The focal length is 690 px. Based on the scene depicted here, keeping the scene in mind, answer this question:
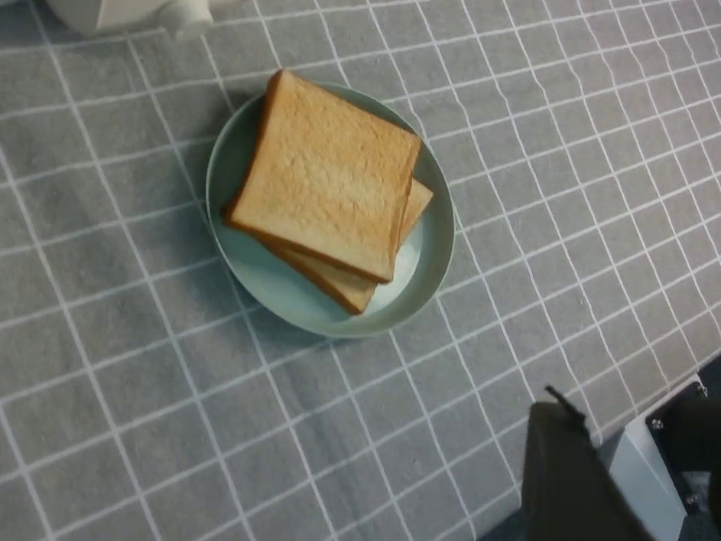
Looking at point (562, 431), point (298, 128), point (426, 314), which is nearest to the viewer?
point (562, 431)

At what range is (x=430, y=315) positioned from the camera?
507 mm

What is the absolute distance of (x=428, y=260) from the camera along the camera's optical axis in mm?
510

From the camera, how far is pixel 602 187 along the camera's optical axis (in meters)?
0.63

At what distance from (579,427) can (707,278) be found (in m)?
0.66

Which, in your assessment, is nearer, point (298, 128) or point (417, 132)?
point (298, 128)

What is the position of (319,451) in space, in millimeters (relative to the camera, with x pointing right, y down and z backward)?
(-26, 117, -445)

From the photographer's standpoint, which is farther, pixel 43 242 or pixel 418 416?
pixel 418 416

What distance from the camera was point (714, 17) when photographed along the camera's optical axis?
77.9 centimetres

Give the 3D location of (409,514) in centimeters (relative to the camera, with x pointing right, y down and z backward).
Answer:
(3.3, 16.5, -46.6)

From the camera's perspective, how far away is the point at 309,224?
43.8 cm

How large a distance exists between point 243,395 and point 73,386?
97mm

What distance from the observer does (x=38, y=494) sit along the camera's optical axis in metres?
0.36

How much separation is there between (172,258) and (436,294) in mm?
196

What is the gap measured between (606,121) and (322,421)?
405 millimetres

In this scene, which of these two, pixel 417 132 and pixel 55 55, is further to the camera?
pixel 417 132

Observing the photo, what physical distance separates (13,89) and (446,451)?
357 mm

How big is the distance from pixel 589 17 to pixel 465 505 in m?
0.47

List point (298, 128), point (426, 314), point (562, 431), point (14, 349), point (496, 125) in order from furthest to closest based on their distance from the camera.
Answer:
point (496, 125)
point (426, 314)
point (298, 128)
point (14, 349)
point (562, 431)

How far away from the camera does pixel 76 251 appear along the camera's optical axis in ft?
1.30

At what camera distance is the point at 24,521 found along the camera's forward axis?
359 mm

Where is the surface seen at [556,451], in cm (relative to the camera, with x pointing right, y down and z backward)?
(2.7, 2.5, -9.3)

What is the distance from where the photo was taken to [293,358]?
0.45 meters
